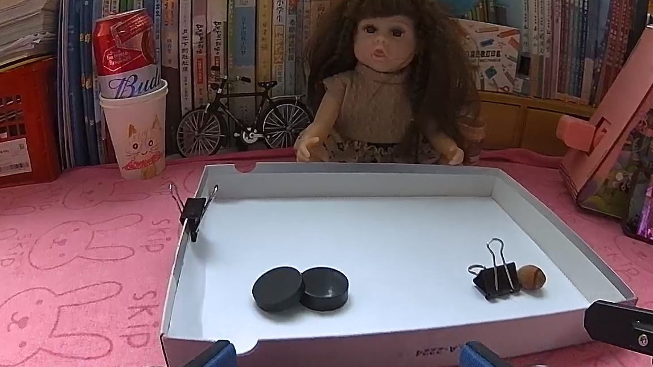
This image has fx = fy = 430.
Q: Hit the black binder clip at (497, 282) sideways toward the farthest side edge of the frame. Which way is that, right or left?
A: left
Q: A crop window is centered on the black round disc at (326, 287). To re-center it on the black binder clip at (497, 282), which way should it slide, right or left?
A: right
